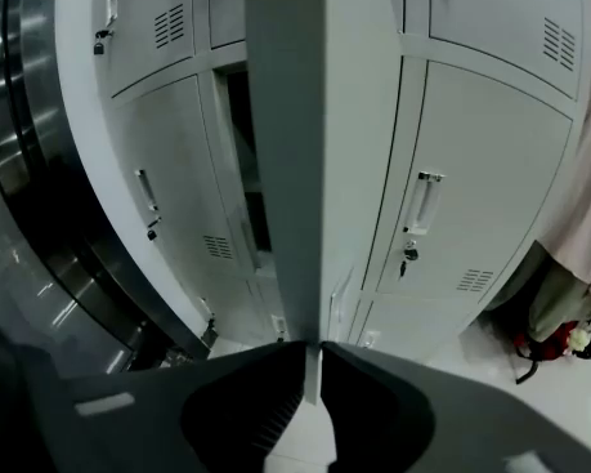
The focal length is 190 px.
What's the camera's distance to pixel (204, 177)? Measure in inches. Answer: 13.6 inches.
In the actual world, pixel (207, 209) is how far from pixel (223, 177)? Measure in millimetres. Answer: 83 millimetres.
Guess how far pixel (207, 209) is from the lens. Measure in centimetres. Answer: 38.1 centimetres.
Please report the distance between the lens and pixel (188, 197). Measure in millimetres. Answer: 377 millimetres.
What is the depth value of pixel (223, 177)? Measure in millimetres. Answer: 335 millimetres.
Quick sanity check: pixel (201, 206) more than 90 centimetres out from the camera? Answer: No.
